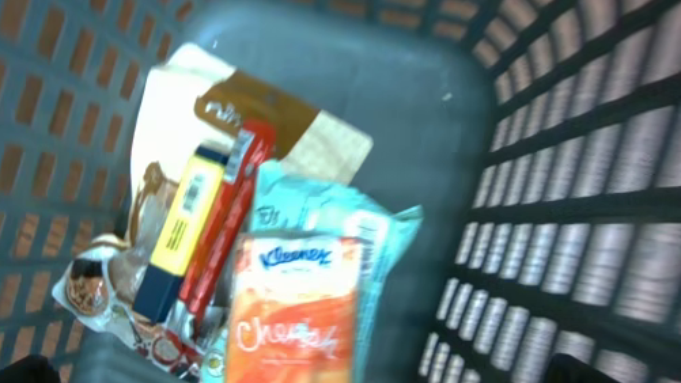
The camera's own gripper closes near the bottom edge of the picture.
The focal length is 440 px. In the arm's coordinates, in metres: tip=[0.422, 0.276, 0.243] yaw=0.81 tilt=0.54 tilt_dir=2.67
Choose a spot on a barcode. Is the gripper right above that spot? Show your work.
Barcode: at (246, 136)
Spot straight below the gripper: (320, 319)
Error right in the image ≈ -0.054 m
Error up in the image ≈ 0.098 m
Image right, in the arm's axes = (cos(yaw), sin(yaw)) = (cos(0.81), sin(0.81)) = (0.689, 0.724)
Image up, in the arm's axes = (-sin(yaw), cos(yaw)) = (-0.724, 0.689)
Move = error right · image right + error up · image up = -0.054 · (0.689, 0.724) + 0.098 · (-0.724, 0.689) = (-0.108, 0.028) m
Goal = tip + move = (0.422, 0.276) + (-0.108, 0.028) = (0.314, 0.304) m
Length of the move = √((-0.108)² + 0.028²) = 0.112 m
Lined up (within 0.02 m)? 0.112 ≥ 0.02, so no
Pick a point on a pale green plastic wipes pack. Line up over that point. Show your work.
Pale green plastic wipes pack: at (301, 204)
Spot straight below the gripper: (320, 319)
Error right in the image ≈ -0.013 m
Error up in the image ≈ 0.050 m
Image right, in the arm's axes = (cos(yaw), sin(yaw)) = (cos(0.81), sin(0.81)) = (0.689, 0.724)
Image up, in the arm's axes = (-sin(yaw), cos(yaw)) = (-0.724, 0.689)
Move = error right · image right + error up · image up = -0.013 · (0.689, 0.724) + 0.050 · (-0.724, 0.689) = (-0.045, 0.025) m
Goal = tip + move = (0.422, 0.276) + (-0.045, 0.025) = (0.377, 0.301) m
Length of the move = √((-0.045)² + 0.025²) = 0.051 m
Already lined up (within 0.02 m)? 0.051 ≥ 0.02, so no
